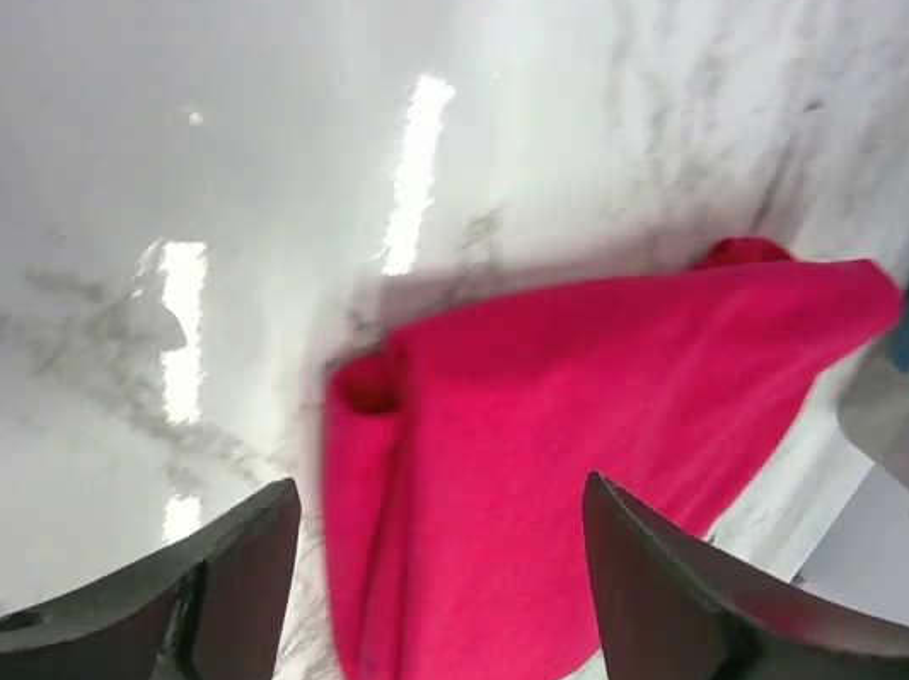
[INFO] tool tip to the crimson cloth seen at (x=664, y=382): 11.8 centimetres.
